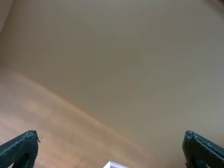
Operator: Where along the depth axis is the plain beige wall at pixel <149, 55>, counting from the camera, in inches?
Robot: The camera is 27.3 inches from the plain beige wall at pixel <149, 55>.
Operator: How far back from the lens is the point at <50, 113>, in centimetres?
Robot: About 68.1 centimetres.
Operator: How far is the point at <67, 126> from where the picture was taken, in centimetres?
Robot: 67.5 centimetres, roughly.
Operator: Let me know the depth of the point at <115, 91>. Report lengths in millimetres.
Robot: About 774 millimetres.
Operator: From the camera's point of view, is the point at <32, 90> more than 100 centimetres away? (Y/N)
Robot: N
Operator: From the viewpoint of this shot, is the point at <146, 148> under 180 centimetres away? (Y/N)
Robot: Y
